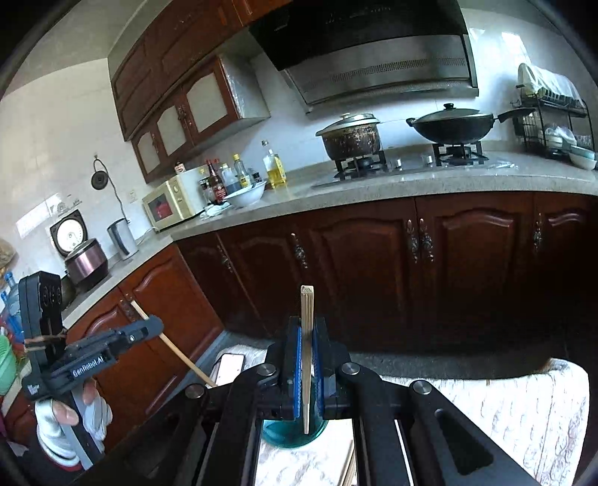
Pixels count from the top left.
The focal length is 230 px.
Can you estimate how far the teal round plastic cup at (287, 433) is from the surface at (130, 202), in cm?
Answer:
174.3 cm.
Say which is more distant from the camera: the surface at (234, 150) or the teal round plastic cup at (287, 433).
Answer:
The surface at (234, 150).
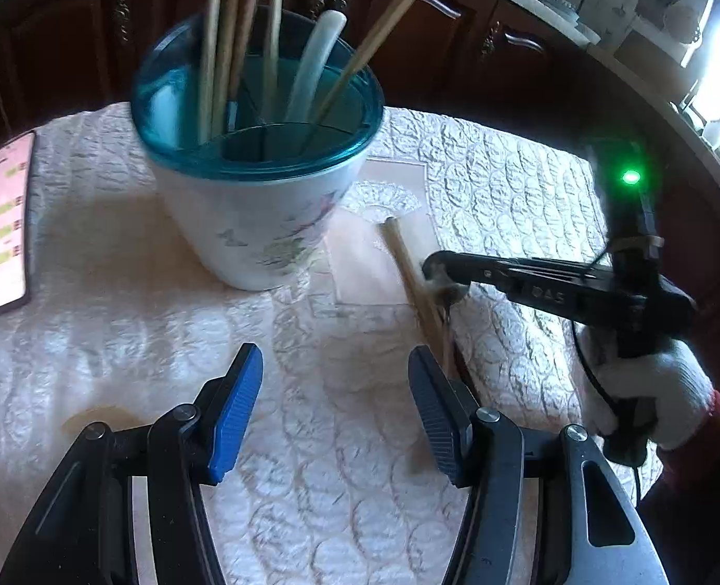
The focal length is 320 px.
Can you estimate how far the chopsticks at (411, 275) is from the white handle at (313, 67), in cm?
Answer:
14.9 cm.
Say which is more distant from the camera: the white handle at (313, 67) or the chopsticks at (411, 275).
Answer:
The chopsticks.
